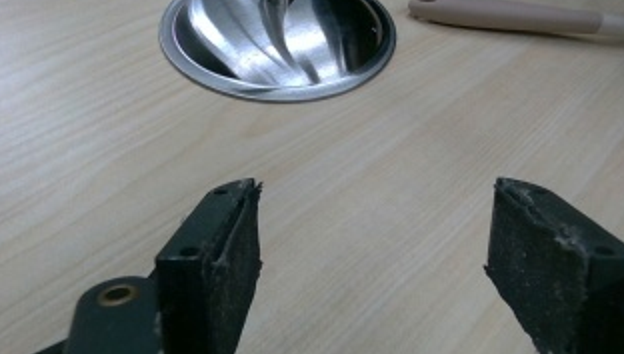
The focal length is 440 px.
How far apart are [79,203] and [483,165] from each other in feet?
0.603

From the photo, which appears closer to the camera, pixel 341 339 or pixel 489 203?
pixel 341 339

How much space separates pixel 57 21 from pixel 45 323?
194mm

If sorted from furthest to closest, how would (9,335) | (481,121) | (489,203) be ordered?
(481,121) → (489,203) → (9,335)

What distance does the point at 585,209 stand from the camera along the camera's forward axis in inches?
7.71

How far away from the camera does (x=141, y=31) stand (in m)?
0.267

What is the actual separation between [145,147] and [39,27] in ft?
0.407

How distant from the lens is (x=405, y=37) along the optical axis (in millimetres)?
280

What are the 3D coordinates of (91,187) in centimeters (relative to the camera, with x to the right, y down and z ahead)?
(-9.4, 0.4, 19.2)

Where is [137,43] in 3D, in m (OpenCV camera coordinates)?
(-0.101, -0.078, 0.259)

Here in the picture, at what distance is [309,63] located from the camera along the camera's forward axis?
0.815 feet

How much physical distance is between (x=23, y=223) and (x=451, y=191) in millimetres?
181

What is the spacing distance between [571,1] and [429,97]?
184 mm

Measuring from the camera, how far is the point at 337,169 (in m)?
0.205

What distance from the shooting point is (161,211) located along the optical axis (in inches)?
7.30

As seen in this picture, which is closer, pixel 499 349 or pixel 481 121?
pixel 499 349

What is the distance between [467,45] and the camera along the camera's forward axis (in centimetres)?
27.7

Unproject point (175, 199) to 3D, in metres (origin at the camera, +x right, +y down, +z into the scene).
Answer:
(-0.058, 0.009, 0.190)

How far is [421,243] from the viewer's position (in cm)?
18.1

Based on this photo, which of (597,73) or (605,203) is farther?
(597,73)

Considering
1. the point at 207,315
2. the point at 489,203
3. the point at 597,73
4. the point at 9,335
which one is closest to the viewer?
the point at 207,315

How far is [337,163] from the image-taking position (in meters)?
0.207

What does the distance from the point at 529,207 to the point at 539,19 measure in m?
0.256
